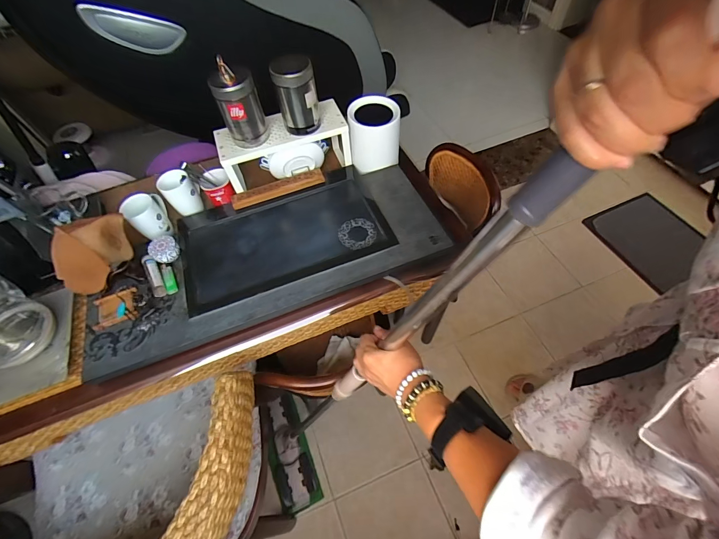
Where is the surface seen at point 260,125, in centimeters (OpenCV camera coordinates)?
(-22.8, -33.2, 78.7)

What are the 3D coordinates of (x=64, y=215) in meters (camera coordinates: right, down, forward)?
(-0.675, -0.124, 0.780)

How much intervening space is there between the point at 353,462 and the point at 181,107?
4.681ft

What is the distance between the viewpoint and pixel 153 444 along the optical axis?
0.829 meters

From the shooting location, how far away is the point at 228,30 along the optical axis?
109.5 centimetres

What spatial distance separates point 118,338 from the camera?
2.278ft

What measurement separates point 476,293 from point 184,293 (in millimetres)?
1116

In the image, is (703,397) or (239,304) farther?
(239,304)

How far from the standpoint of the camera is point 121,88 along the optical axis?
1.147 meters

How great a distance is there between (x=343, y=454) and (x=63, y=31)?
4.905 ft

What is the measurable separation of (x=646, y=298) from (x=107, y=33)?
203.9 cm

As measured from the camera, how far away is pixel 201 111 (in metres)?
1.355

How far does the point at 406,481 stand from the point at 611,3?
1.213 m

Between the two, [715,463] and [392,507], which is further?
[392,507]

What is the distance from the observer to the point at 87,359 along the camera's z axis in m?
0.679

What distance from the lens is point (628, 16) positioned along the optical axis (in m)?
0.159

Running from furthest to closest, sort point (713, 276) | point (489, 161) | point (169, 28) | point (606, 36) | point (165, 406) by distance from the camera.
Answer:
point (489, 161), point (169, 28), point (165, 406), point (713, 276), point (606, 36)

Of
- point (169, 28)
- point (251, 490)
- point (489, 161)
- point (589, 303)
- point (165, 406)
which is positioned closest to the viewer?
point (251, 490)

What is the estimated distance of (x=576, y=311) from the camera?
53.57 inches

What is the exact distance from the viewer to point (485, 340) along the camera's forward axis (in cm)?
130.5

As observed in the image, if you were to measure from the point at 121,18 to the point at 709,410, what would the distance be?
139.5 cm

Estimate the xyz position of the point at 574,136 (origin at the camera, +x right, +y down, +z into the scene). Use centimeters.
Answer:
(12.0, -7.4, 19.0)
